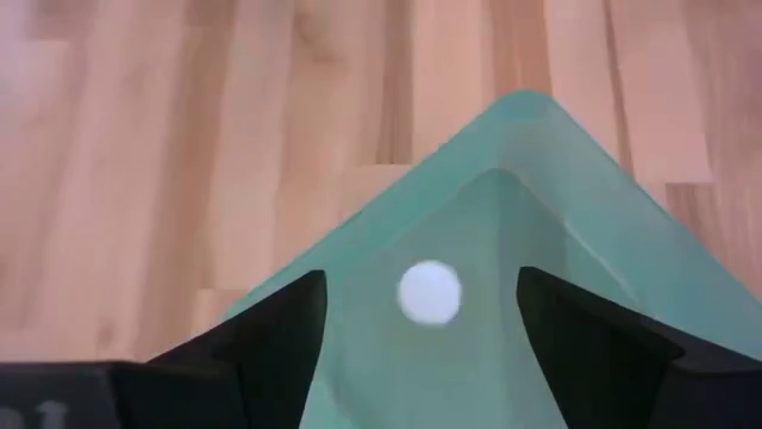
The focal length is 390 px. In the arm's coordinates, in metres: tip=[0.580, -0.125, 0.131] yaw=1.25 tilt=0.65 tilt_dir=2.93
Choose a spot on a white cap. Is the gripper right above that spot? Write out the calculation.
White cap: pixel (429, 292)
Where the gripper would land: (421, 312)
Offset right in the image ~ 0.004 m
Offset up in the image ~ 0.012 m
Image right, in the arm's axes = (cos(yaw), sin(yaw)) = (cos(1.25), sin(1.25)) = (0.315, 0.949)
Image up, in the arm's axes = (-sin(yaw), cos(yaw)) = (-0.949, 0.315)
Move = offset right * image right + offset up * image up = 0.004 * (0.315, 0.949) + 0.012 * (-0.949, 0.315) = (-0.010, 0.008) m
New position = tip + move = (0.580, -0.125) + (-0.010, 0.008) = (0.570, -0.117) m
Length of the move = sqrt((-0.010)**2 + 0.008**2) = 0.013 m
Lined up (within 0.02 m)? 0.013 < 0.02, so yes
